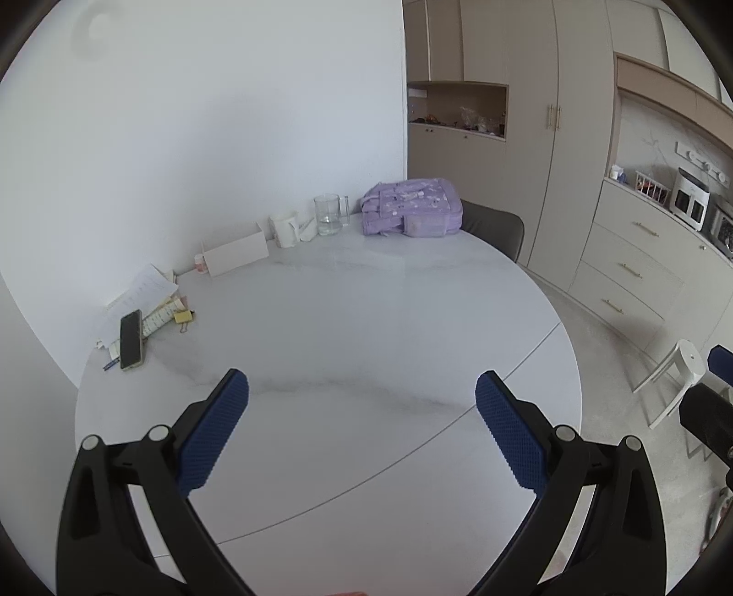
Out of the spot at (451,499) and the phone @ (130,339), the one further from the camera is the phone @ (130,339).
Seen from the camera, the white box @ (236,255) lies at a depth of 30.8 inches.
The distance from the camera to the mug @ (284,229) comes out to 33.0 inches.
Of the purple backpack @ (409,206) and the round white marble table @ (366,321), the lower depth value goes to the round white marble table.
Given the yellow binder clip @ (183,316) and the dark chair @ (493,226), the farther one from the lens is the dark chair.
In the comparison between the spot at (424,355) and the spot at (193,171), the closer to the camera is the spot at (424,355).
